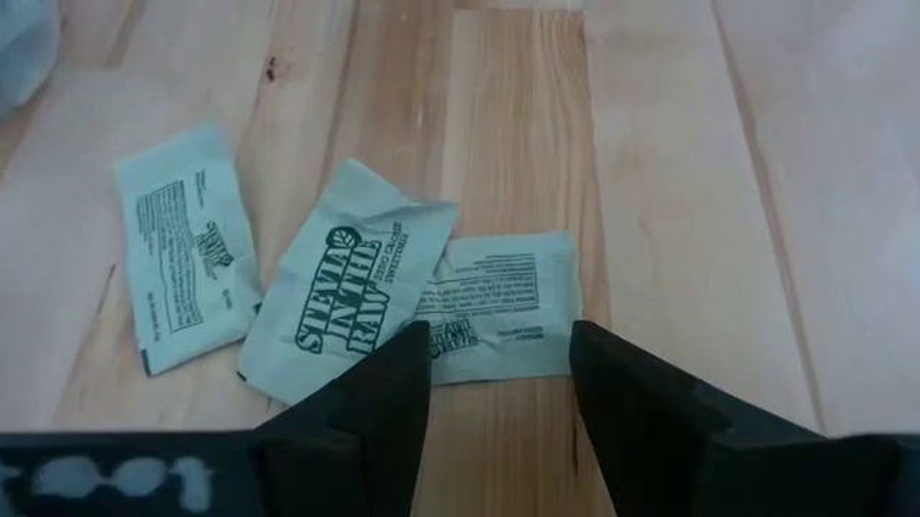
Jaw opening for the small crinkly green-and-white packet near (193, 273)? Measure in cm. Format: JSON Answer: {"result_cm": 3.3}
